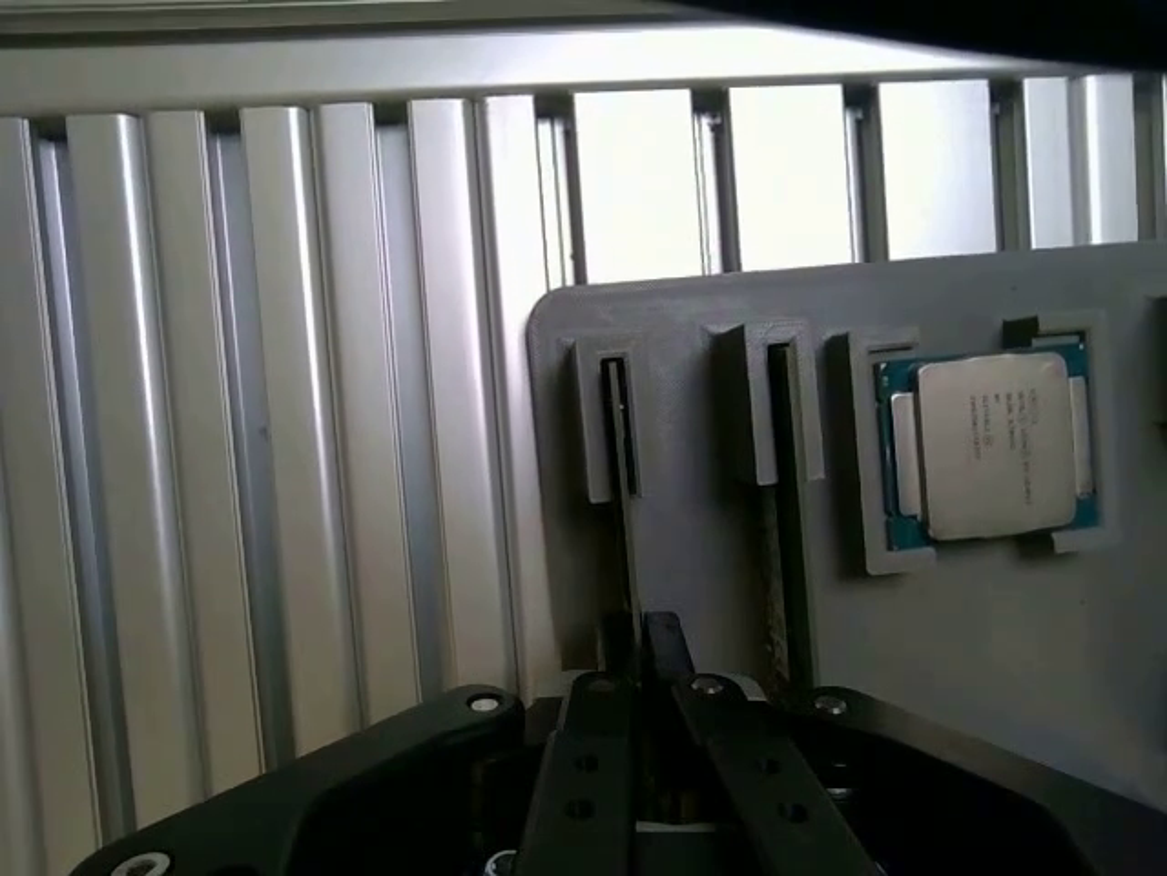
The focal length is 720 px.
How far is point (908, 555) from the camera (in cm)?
16.7
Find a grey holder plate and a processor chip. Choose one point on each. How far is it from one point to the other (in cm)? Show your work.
Grey holder plate: pixel (1027, 643), depth ~ 18.2 cm
Processor chip: pixel (994, 418), depth ~ 16.4 cm
Difference across the image ~ 6.0 cm
Depth difference = 18.2 - 16.4 = 1.8 cm
Total distance = sqrt(difference across the image**2 + depth difference**2) = sqrt(6.0**2 + 1.8**2) = 6.3 cm
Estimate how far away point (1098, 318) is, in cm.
16.9
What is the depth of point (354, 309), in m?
0.175
